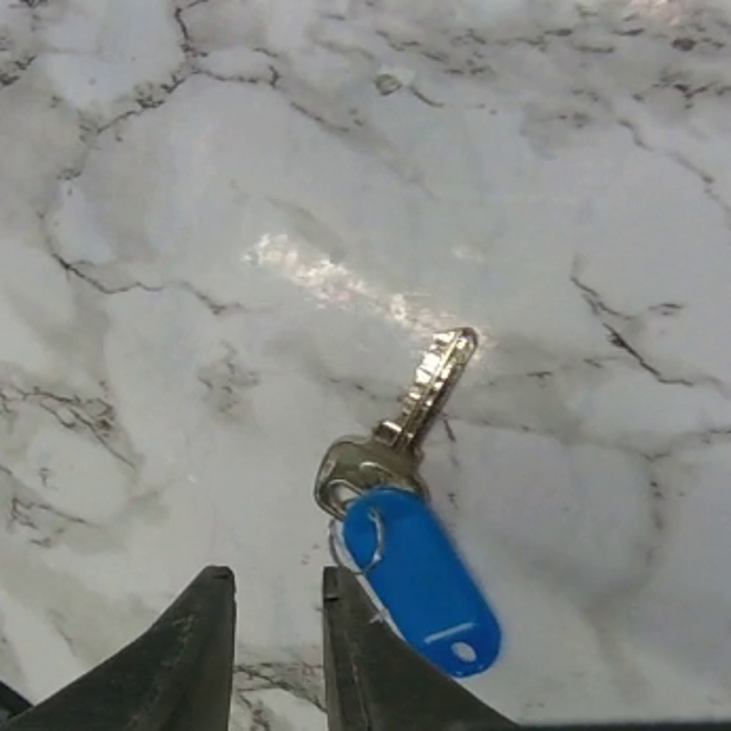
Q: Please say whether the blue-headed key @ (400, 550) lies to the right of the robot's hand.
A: yes
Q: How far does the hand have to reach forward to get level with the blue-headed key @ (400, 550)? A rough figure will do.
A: 1 inch
